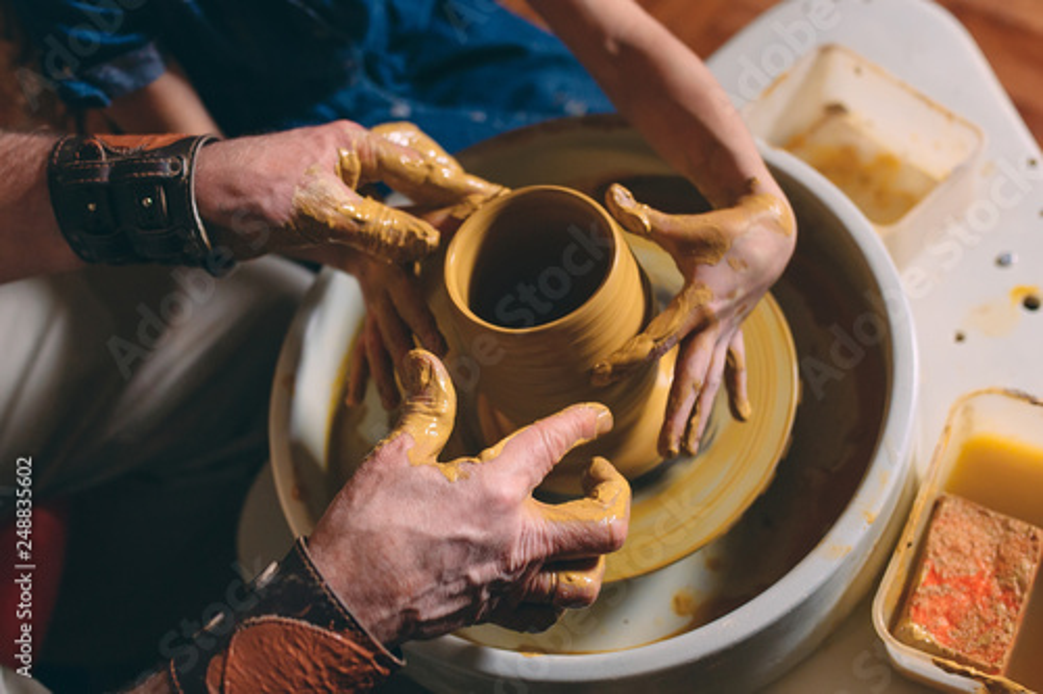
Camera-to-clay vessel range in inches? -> Around 24.5 inches.
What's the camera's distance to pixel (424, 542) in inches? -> Around 23.5 inches.
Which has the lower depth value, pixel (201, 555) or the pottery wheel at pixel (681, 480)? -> The pottery wheel at pixel (681, 480).
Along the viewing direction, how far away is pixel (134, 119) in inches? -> Around 33.9 inches.
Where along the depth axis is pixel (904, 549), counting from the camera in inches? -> Around 26.8 inches.
